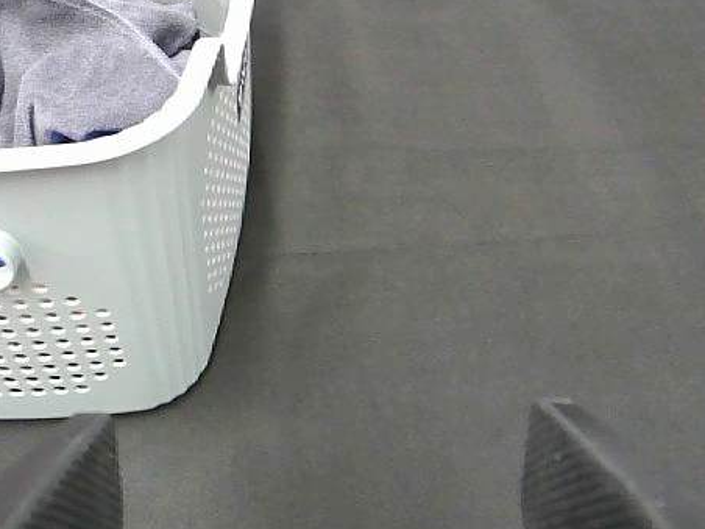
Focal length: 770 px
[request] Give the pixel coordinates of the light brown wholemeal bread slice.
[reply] I can't spot any light brown wholemeal bread slice.
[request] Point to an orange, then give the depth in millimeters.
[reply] I can't find the orange in this picture.
